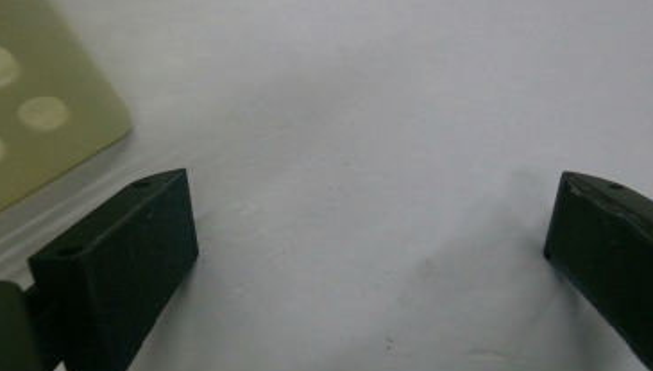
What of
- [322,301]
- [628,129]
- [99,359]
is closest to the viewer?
[99,359]

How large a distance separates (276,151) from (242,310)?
0.045 metres

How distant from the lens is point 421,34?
0.434ft

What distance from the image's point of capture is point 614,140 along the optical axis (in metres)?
0.112

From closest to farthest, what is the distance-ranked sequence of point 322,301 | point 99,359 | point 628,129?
1. point 99,359
2. point 322,301
3. point 628,129

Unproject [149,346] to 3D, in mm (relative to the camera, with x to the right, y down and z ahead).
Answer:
(-41, 37, 91)

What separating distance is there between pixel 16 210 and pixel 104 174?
0.076ft

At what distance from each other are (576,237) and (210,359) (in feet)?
0.277

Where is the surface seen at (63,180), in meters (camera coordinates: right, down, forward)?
(-0.073, -0.001, 0.111)

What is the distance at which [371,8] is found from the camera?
0.138 meters

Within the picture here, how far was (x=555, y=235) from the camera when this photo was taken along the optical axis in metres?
0.085

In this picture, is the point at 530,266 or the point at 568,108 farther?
the point at 568,108

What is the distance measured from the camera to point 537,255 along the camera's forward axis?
9.7 centimetres

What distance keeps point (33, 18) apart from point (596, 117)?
147 millimetres

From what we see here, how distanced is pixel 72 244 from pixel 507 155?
0.106m

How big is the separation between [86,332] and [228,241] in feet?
0.140

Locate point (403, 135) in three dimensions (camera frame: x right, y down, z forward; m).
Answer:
(0.023, -0.015, 0.114)

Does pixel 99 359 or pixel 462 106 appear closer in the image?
pixel 99 359

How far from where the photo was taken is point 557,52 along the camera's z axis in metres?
0.128

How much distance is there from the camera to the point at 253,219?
104 millimetres

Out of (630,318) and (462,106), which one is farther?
(462,106)

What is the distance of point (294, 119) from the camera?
118mm

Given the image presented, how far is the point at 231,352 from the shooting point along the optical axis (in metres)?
0.089
